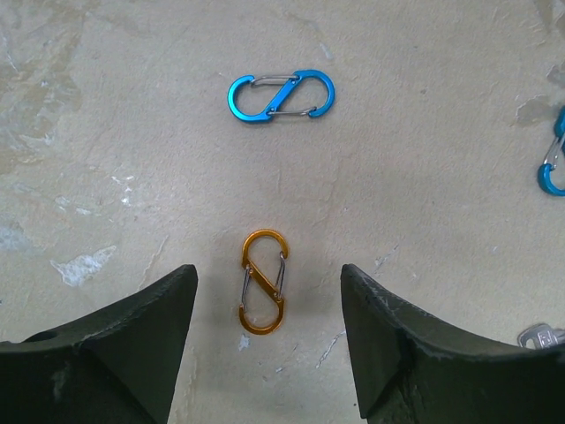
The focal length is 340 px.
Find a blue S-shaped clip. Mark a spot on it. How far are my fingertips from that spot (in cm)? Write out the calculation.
Where the fingertips would meet: pixel (267, 272), depth ≈ 14.8 cm
Blue S-shaped clip: pixel (289, 81), depth ≈ 16.5 cm
Forward = object depth − fingertip depth = 16.5 − 14.8 = 1.7 cm
Right of the fingertips ≈ 0.9 cm
Down from the fingertips ≈ -8.9 cm
Straight-line distance = √(forward² + right² + down²) = √(1.7² + 0.9² + (-8.9)²) = 9.1 cm
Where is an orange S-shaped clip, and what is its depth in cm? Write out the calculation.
Pixel: (274, 291)
Opposite edges: (260, 334), (267, 229)
Span in the image = √((267 − 260)² + (334 − 229)²) = 105 px
Actual span ≈ 5.2 cm
Depth = focal length × actual span ÷ span in the image = 340 × 5.2 ÷ 105 = 16.8 cm
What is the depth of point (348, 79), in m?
0.171
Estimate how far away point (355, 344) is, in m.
0.118
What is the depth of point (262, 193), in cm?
17.0
